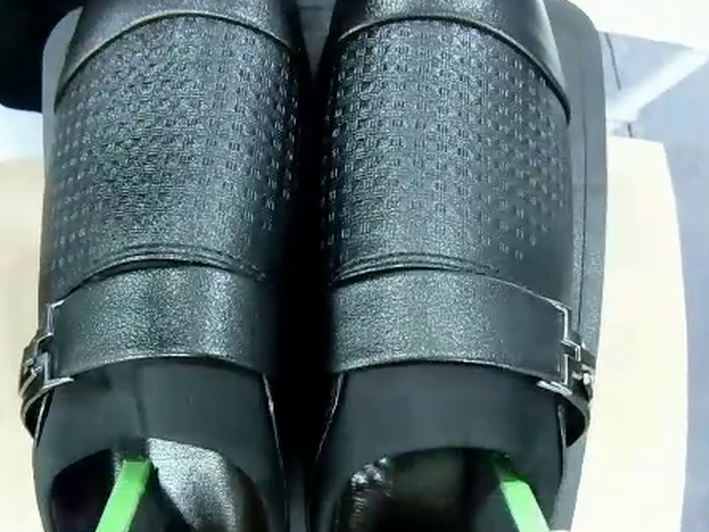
<question>Camera distance of the surface at 0,394? Give it in cm.</question>
<answer>27.4cm.</answer>
<question>How much distance separates the camera from the surface at 404,30? Give it in cm.</question>
<answer>12.4cm.</answer>
<question>What's the range from the camera to the surface at 395,32? Give it in cm.</question>
<answer>12.5cm.</answer>
<question>What is the distance between the surface at 77,391 and the surface at 0,394, measured point to point? Give it in cm.</question>
<answer>22.9cm.</answer>
